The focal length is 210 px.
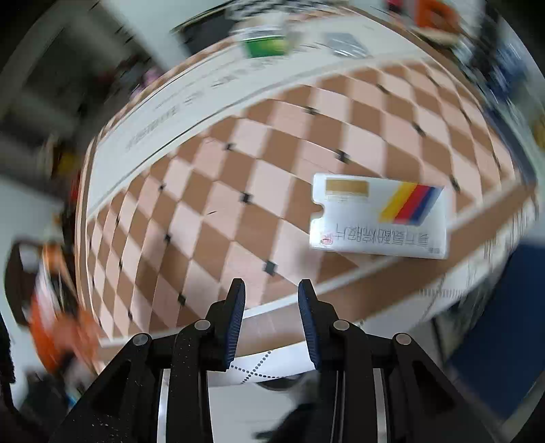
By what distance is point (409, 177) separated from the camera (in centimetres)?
18.7

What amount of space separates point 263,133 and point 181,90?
257mm

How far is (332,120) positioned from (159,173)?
0.261 metres

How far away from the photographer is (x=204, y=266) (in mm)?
229

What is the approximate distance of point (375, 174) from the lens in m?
0.199

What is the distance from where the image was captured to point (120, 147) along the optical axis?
355mm

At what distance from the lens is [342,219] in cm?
19.9

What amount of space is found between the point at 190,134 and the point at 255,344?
0.998ft

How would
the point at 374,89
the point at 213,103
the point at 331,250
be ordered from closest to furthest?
the point at 331,250
the point at 374,89
the point at 213,103

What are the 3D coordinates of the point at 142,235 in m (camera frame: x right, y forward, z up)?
(-0.189, 0.269, -0.006)

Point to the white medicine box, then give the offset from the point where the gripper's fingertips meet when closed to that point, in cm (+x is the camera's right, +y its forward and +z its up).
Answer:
(378, 220), offset (10.5, 5.9, 4.8)

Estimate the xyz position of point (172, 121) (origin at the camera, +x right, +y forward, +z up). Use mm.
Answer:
(-176, 311, 198)

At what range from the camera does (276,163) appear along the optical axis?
0.232m

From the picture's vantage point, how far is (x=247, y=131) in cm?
25.4

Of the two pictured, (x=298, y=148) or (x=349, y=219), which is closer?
(x=349, y=219)

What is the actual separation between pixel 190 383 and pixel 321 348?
47mm

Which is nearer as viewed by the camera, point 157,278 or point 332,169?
point 332,169

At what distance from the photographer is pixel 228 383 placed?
0.624ft
